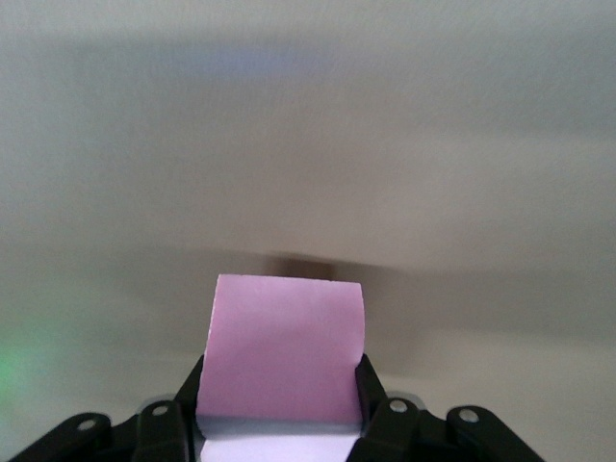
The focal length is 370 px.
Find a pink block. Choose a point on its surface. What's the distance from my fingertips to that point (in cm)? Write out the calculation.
Where the fingertips would meet: pixel (285, 368), depth ≈ 16.4 cm
Pink block: pixel (285, 346), depth ≈ 13.8 cm
Forward = object depth - fingertip depth = 13.8 - 16.4 = -2.6 cm
Right of the fingertips ≈ 0.2 cm
Down from the fingertips ≈ -1.7 cm
Distance = sqrt(forward^2 + right^2 + down^2) = sqrt((-2.6)^2 + 0.2^2 + (-1.7)^2) = 3.1 cm
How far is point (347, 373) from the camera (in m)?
0.136
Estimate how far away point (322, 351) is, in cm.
13.9
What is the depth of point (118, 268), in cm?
20.5
